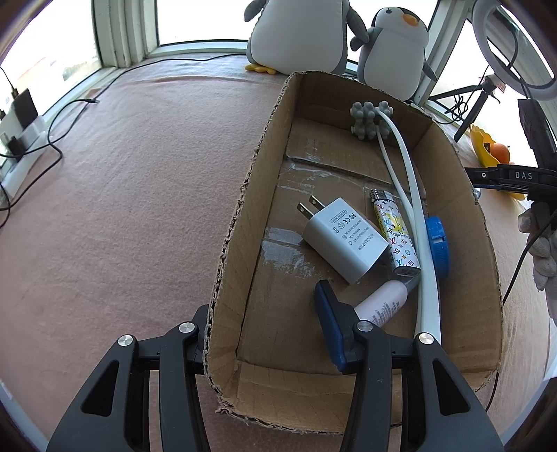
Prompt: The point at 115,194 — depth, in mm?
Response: 151 millimeters

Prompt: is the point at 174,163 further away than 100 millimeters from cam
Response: Yes

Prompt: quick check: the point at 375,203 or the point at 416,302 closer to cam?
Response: The point at 416,302

